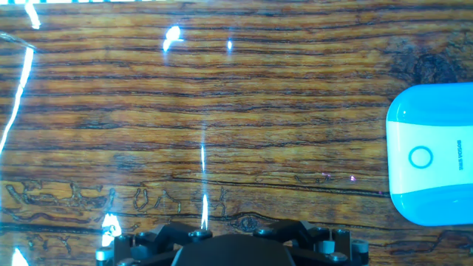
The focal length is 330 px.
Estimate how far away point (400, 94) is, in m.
0.40
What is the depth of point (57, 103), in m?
0.41
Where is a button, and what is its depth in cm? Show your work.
Location: (421, 156)
Edge pixels: (409, 157), (432, 157)
Apparent size = 432 - 409 = 23 px
Physical size: about 2.6 cm
Depth = focal length * physical size / apparent size = 330 * 2.6 / 23 = 37.3 cm
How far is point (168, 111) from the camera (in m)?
0.41
